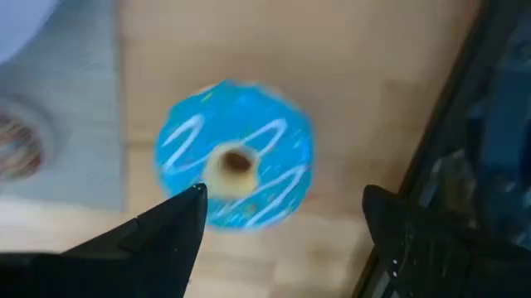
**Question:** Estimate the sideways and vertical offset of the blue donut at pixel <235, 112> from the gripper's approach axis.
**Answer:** You'd move 2.4 centimetres left and 2.9 centimetres up.

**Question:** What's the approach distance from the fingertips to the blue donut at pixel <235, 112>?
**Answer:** 2.3 centimetres ahead.

